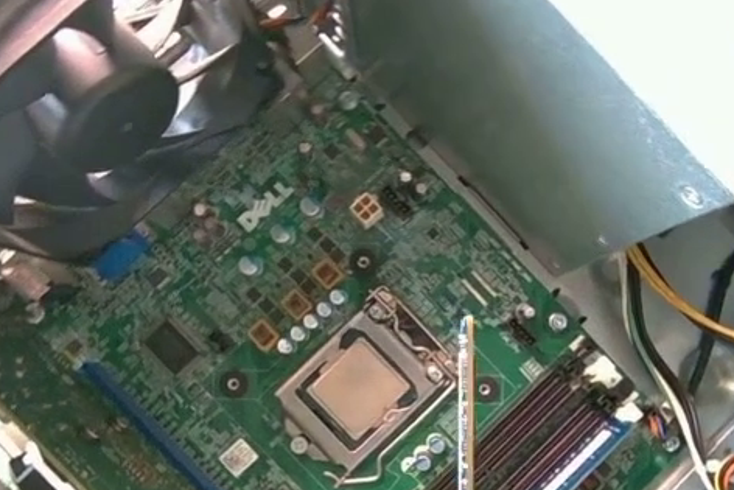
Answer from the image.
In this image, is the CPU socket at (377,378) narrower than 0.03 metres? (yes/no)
no
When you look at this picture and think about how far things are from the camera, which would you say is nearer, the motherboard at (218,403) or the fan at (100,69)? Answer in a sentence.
It's the fan.
